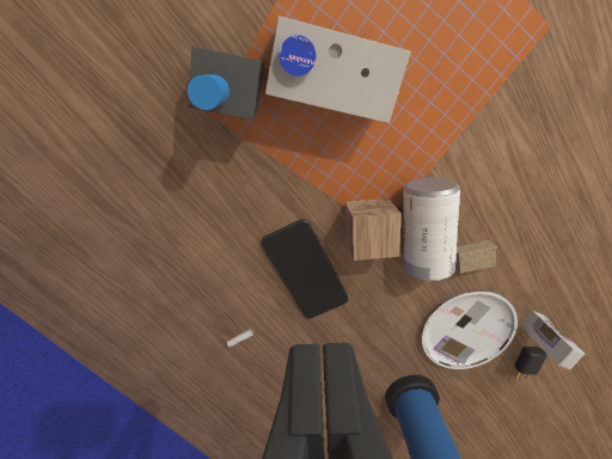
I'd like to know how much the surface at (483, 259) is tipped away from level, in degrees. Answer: About 0°.
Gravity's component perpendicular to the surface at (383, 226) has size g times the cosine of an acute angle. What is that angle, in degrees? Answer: About 0°.
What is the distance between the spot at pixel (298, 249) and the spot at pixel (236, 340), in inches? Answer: About 7 in.
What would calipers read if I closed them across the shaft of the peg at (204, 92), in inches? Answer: About 1 in.
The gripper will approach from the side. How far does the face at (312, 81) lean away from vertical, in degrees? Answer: About 90°.
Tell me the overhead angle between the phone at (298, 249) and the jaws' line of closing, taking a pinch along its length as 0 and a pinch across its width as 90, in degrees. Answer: About 67°.
